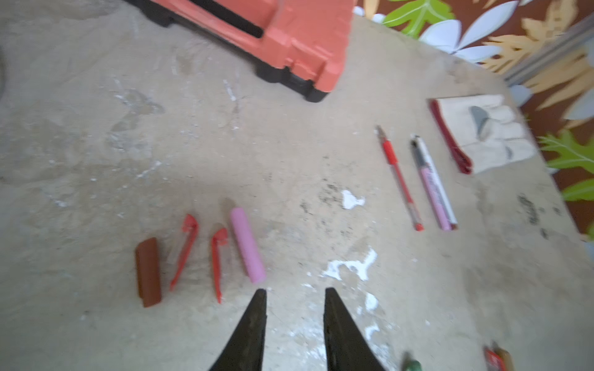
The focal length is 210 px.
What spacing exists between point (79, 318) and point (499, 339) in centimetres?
41.5

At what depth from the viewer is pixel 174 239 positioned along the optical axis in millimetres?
162

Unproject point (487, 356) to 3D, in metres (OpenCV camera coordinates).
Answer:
(0.217, 0.184, 0.236)

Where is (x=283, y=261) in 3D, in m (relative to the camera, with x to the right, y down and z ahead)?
(-0.011, 0.066, 0.187)

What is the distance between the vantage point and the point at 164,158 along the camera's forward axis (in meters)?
0.178

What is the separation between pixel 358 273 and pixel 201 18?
10.80 inches

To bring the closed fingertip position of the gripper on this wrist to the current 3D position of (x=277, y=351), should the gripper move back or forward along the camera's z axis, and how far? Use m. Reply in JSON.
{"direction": "forward", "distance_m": 0.070}

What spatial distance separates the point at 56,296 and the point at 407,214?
32.1 centimetres

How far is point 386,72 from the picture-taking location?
13.59 inches

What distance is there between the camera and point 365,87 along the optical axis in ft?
1.021

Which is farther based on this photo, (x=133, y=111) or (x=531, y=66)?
(x=531, y=66)

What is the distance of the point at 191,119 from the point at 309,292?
0.186 m

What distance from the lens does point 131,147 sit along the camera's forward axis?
0.564 ft

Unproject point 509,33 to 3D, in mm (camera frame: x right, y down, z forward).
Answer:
(484, -317, 470)

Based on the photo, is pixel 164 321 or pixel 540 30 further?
pixel 540 30

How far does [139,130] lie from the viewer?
178 millimetres

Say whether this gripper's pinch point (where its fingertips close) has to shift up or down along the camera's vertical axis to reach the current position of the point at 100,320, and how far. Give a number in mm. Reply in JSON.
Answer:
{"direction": "down", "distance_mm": 32}

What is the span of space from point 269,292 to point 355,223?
11.1 centimetres

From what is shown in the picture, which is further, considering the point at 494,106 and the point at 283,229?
the point at 494,106

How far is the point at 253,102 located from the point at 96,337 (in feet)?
0.705

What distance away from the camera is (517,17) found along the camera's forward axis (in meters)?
0.438

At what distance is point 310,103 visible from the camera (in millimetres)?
260

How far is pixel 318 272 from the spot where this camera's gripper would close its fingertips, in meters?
0.108

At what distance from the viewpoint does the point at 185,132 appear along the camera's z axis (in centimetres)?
19.2

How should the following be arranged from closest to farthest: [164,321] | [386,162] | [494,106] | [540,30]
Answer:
1. [164,321]
2. [386,162]
3. [494,106]
4. [540,30]

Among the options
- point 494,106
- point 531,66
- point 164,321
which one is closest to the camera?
point 164,321

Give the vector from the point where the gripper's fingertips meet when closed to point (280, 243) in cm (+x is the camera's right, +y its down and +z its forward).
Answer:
(-1.4, 0.1, 9.7)
